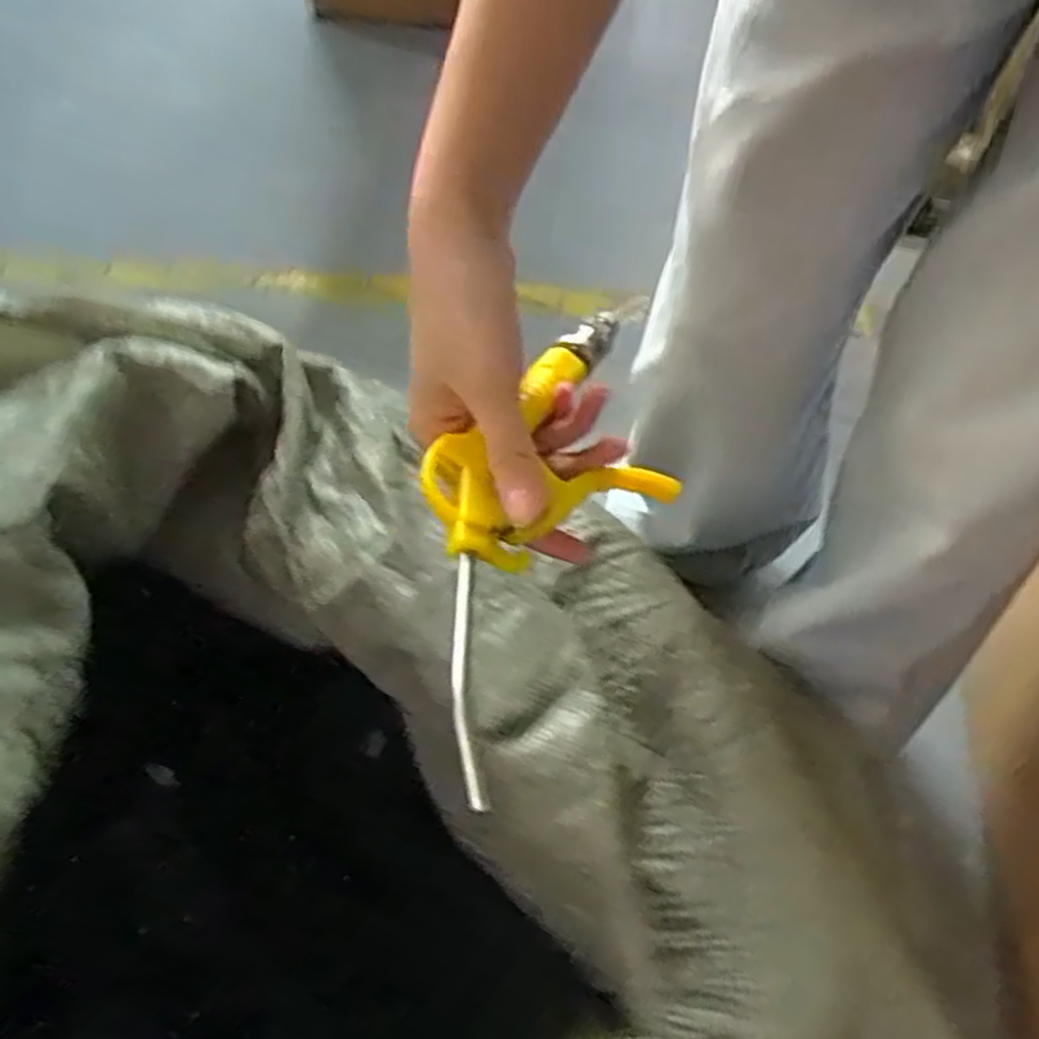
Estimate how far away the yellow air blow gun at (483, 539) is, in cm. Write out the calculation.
Endpoints: (642, 299), (473, 811)
Real size: about 22.0 cm
Size in pixels = sqrt((642 - 473)^2 + (811 - 299)^2) = 539 px
Focal length: about 860 px
Distance = focal length * real size / size in pixels = 860 * 22.0 / 539 = 35.1 cm
